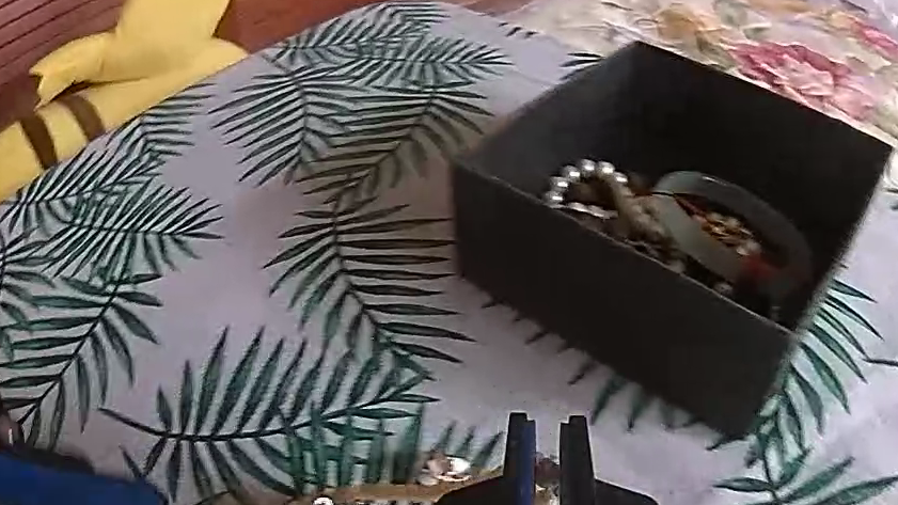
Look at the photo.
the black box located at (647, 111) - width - 139 millimetres
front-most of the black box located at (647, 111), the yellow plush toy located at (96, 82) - the black box
